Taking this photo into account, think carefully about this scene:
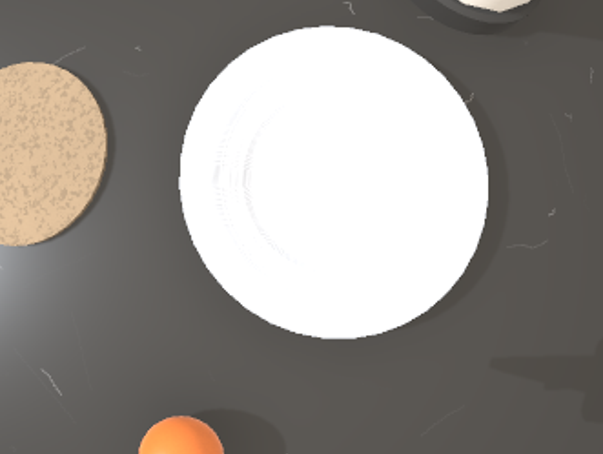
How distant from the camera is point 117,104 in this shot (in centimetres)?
22.8

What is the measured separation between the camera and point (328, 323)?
21.8cm

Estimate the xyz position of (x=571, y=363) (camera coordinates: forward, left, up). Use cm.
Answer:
(24.9, -15.5, -7.2)

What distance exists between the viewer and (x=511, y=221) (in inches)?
9.70

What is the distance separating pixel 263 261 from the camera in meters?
0.223

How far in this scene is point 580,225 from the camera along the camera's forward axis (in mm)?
251

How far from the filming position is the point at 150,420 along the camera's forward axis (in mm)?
226

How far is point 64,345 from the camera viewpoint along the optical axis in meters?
0.222

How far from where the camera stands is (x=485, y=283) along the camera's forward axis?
0.801 feet

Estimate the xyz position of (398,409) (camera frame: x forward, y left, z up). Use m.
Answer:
(0.238, -0.051, -0.090)
